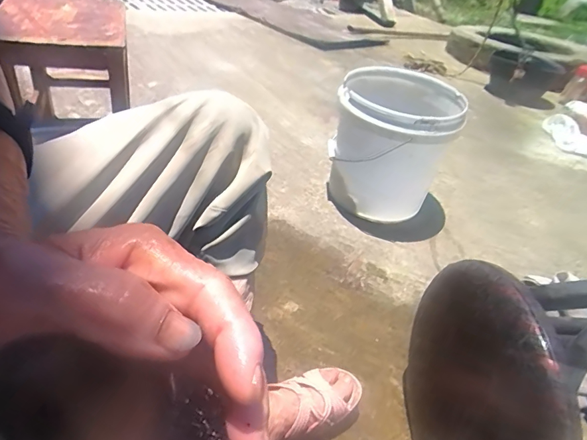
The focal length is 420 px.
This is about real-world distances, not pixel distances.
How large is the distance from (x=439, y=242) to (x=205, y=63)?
46.66 inches

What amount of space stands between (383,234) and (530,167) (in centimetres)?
62.2

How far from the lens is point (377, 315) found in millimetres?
764

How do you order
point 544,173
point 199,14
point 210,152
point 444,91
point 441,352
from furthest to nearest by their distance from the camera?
point 199,14 > point 544,173 > point 444,91 > point 441,352 > point 210,152

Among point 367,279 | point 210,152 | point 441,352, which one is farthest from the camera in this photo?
point 367,279

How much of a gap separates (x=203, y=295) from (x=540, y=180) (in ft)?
4.427

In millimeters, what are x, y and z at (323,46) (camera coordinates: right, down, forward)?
(139, -807, 1972)

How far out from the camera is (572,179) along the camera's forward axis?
4.039 feet

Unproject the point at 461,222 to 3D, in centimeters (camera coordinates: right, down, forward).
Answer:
(39.9, 0.5, 100.6)

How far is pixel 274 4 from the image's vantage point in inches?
96.73

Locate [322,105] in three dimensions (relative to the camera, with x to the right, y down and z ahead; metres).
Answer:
(0.097, -0.379, 1.402)

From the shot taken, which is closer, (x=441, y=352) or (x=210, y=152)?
(x=210, y=152)

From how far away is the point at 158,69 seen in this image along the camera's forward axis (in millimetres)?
1528

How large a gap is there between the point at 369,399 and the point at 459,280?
25.2cm

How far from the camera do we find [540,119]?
1.579 metres

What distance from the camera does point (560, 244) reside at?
952 mm

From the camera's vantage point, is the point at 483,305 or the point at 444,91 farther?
the point at 444,91

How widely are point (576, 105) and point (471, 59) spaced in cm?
49.4

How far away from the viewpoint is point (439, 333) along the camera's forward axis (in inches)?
21.24

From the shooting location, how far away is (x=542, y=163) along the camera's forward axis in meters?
1.268

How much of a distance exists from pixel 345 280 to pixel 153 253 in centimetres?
68.3

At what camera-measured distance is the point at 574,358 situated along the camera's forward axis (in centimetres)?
36.2

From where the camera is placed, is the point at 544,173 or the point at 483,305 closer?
the point at 483,305
